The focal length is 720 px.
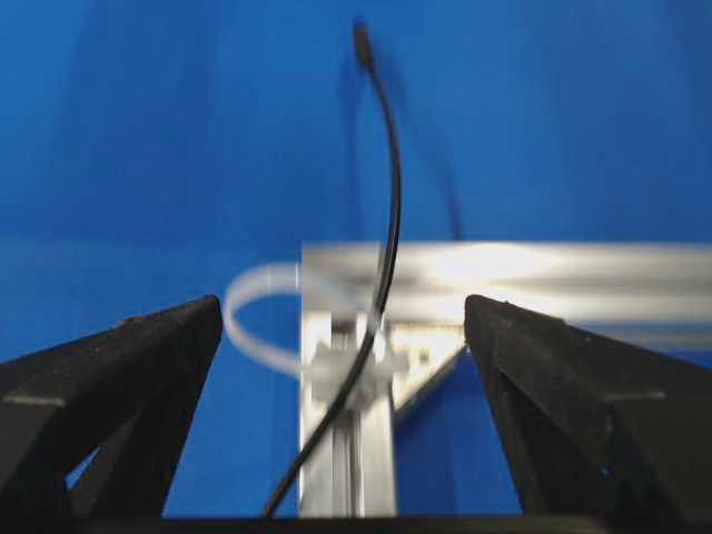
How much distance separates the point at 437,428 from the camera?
9.68 inches

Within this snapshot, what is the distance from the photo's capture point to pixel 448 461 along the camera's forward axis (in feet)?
0.788

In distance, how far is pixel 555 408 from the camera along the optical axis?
0.106 meters

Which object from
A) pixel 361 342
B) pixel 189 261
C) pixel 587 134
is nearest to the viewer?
pixel 361 342

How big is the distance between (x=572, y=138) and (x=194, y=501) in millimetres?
219

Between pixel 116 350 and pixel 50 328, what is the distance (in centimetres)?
16.7

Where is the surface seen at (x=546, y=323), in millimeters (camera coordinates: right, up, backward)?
(34, -8, -125)

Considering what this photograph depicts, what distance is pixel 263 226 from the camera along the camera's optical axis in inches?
11.38

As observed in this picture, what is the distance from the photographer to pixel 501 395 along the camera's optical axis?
0.439 feet

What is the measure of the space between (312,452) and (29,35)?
0.257m

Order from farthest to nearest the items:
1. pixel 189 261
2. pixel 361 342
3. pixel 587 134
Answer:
pixel 587 134 > pixel 189 261 > pixel 361 342

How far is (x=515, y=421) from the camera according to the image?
0.128 metres

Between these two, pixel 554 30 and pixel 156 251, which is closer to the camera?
pixel 156 251

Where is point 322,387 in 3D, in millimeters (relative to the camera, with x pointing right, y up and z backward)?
(-9, -33, -217)

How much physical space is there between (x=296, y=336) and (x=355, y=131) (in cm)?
10.5

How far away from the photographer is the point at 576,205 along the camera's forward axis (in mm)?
301

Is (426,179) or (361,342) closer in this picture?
(361,342)

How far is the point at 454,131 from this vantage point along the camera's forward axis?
321mm

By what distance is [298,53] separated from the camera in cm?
34.5

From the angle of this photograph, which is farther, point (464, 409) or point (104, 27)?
point (104, 27)

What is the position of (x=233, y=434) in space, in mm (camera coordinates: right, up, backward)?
(-40, -53, -243)

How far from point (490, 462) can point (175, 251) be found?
0.141 m

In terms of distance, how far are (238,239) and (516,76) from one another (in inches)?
6.19
